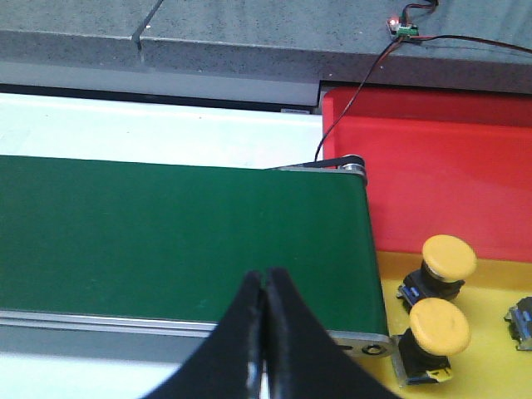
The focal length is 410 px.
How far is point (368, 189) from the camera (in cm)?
44.5
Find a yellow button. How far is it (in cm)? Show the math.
Pixel: (438, 324)
Opposite edges: (410, 326), (468, 326)
Size in the image = 468 - 410 = 58 px
Real size ≈ 3.6 cm
Distance = focal length * real size / size in the image = 410 * 3.6 / 58 = 25.4 cm
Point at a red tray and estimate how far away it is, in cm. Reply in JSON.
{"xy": [447, 154], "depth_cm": 48.8}
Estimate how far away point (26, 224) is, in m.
0.323
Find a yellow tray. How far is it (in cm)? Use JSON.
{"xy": [490, 369], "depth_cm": 31.7}
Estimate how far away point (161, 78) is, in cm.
53.7
